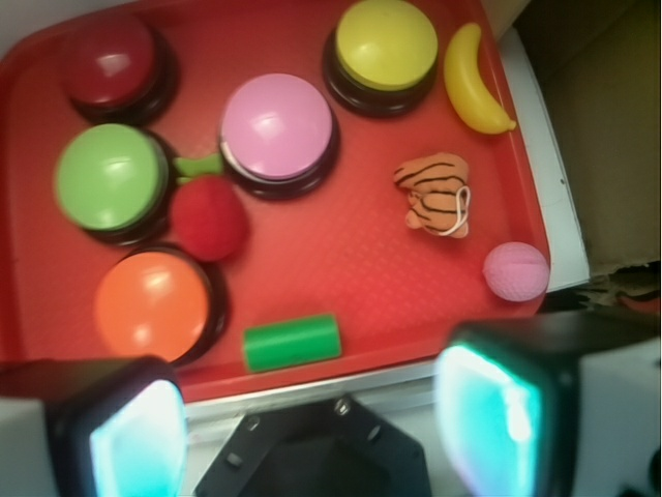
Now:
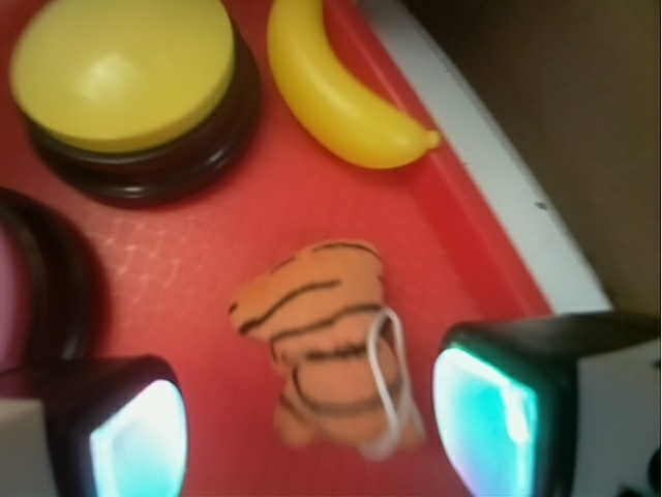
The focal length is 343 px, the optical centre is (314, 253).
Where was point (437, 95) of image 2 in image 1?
[525, 105]
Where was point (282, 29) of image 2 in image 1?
[455, 48]
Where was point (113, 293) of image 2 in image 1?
[338, 151]
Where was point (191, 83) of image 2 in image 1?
[411, 66]
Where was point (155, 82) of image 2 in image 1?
[396, 61]
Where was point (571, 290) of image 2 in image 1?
[563, 231]
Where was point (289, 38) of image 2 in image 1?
[457, 54]
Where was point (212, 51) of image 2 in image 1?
[423, 53]
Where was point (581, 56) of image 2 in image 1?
[602, 105]
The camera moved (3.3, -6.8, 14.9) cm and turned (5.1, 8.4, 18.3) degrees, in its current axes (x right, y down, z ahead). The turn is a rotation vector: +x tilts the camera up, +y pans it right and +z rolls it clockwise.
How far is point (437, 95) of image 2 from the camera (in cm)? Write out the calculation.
Same point in image 1: (525, 105)
Lens distortion: too large to triangulate
Estimated depth ≈ 16.3 cm
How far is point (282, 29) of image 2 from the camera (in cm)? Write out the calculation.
Same point in image 1: (455, 48)
Lens distortion: too large to triangulate
Estimated depth ≈ 13.6 cm
